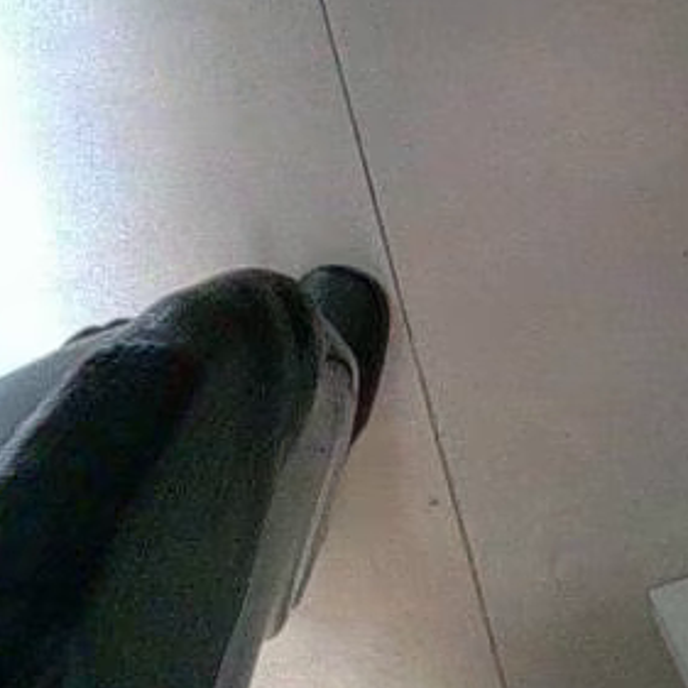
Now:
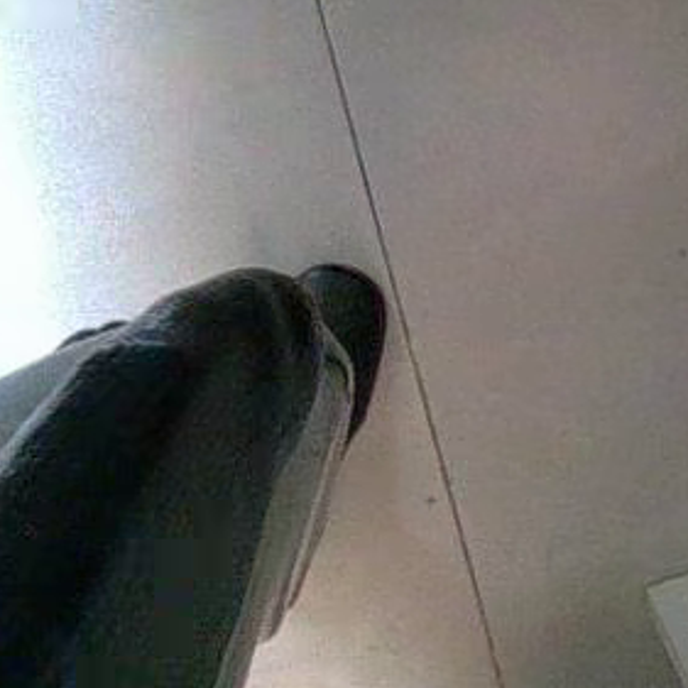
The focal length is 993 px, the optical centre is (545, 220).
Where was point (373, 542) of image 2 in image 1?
[376, 543]
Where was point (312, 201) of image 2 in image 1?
[316, 202]
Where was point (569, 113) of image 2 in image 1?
[573, 115]
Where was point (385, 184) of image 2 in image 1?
[389, 185]
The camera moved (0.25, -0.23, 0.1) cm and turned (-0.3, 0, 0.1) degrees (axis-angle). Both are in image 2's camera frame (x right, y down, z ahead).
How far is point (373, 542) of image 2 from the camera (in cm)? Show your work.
In image 1: (376, 543)
Lens distortion: small
Without the rotation = (376, 543) rotated by (0.3, 0, -0.1) degrees = (377, 538)
Disparity in x = 377 − 373 = 4 px, too small to triangulate
Depth ≈ 65.9 cm
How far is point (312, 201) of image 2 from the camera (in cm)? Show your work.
In image 1: (316, 202)
Lens distortion: small
Without the rotation = (316, 202) rotated by (0.3, 0, -0.1) degrees = (316, 197)
Disparity in x = 316 − 312 = 4 px, too small to triangulate
Depth ≈ 63.5 cm
